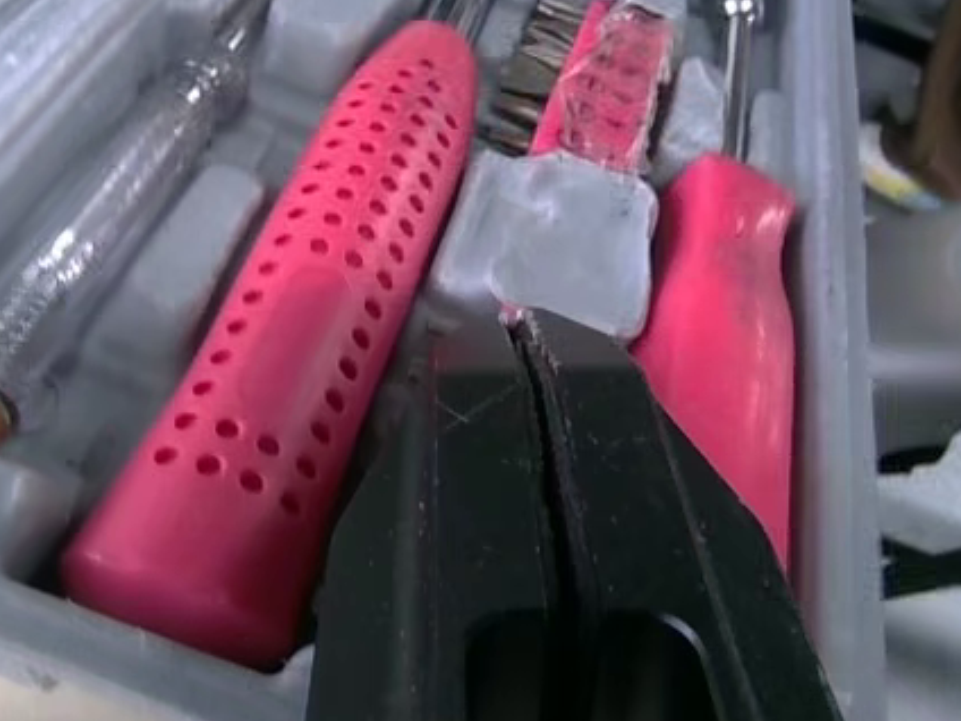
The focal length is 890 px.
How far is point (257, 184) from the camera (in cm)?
12.4
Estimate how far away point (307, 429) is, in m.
0.096
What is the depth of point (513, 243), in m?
0.125
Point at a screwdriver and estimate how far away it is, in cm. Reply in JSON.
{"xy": [712, 352], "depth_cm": 11.5}
